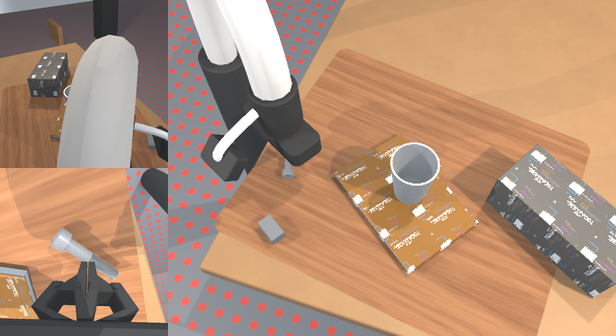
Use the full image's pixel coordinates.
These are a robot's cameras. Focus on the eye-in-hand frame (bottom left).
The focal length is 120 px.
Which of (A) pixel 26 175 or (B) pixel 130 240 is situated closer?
(A) pixel 26 175

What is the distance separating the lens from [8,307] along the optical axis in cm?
21.2

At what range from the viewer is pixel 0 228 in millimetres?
120

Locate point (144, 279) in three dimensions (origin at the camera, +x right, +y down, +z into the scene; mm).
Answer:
(75, 34, 148)

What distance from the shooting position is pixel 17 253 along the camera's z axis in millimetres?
140

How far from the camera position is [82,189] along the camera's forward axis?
0.088 m

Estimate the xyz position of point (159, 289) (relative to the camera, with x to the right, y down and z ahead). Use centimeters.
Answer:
(75.4, 37.2, 119.0)

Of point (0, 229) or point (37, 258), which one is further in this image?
point (37, 258)

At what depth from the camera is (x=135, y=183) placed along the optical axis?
0.616 meters

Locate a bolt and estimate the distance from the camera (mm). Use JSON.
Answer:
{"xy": [81, 253], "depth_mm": 111}

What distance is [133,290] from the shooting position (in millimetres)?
165

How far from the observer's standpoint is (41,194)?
0.309ft

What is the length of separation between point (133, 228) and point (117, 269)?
0.177ft

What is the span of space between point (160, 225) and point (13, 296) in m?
0.840

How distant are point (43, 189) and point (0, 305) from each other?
205 millimetres

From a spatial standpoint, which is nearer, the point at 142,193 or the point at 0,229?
the point at 0,229

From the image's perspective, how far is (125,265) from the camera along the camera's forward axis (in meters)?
0.135

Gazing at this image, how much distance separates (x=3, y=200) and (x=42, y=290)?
0.131 m
